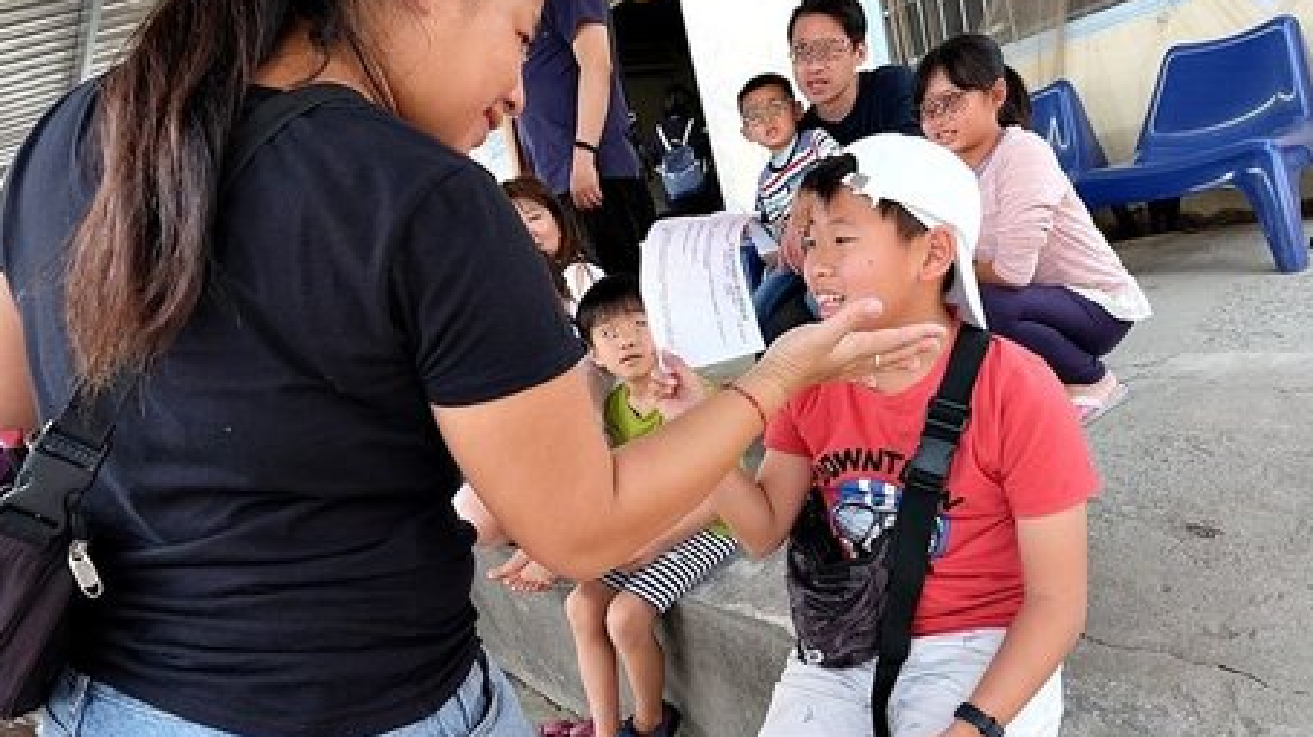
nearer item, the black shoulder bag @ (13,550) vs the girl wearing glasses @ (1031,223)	black shoulder bag
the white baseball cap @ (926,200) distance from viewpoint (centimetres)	127
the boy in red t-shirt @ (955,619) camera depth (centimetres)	134
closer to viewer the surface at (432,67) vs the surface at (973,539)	surface at (432,67)
